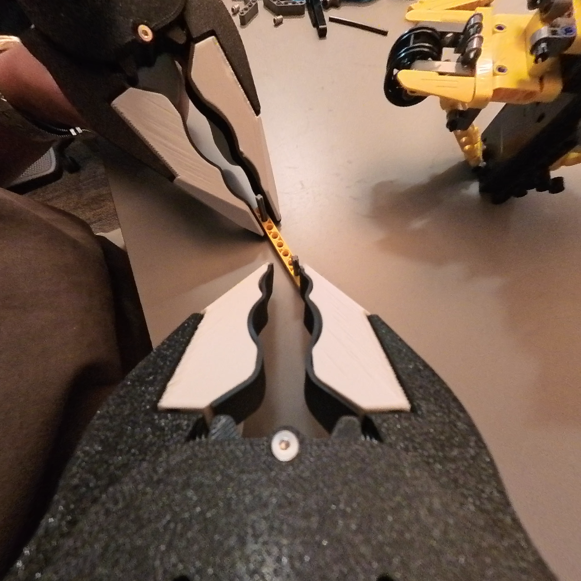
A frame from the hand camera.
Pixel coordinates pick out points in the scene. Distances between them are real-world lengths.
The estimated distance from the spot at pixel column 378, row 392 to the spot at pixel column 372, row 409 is 0.006 meters.
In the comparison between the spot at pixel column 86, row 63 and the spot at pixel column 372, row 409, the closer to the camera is the spot at pixel column 372, row 409.
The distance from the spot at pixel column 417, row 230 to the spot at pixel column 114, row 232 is 0.329 meters.
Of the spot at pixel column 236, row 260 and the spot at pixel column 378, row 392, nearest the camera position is the spot at pixel column 378, row 392.
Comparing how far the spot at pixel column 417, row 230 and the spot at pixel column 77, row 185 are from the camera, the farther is the spot at pixel column 77, row 185.
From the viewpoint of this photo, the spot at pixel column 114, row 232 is 0.295 meters away.
